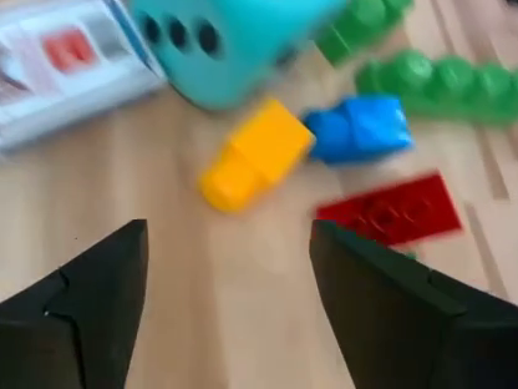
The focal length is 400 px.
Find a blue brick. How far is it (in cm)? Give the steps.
Location: (355, 129)
Opposite edges: (350, 97), (364, 161)
Apparent size = √((364 - 350)² + (161 - 97)²) = 66 px
Physical size ≈ 3.7 cm
Distance = focal length · physical size / apparent size = 400 · 3.7 / 66 = 22.4 cm
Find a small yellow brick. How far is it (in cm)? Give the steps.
Location: (255, 155)
Opposite edges: (210, 203), (295, 118)
Apparent size = √((295 - 210)² + (203 - 118)²) = 120 px
Physical size ≈ 6.1 cm
Distance = focal length · physical size / apparent size = 400 · 6.1 / 120 = 20.3 cm
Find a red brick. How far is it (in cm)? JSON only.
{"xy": [391, 210], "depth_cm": 20.9}
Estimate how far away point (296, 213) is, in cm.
22.6
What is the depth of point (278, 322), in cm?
20.3
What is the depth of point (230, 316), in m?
0.20
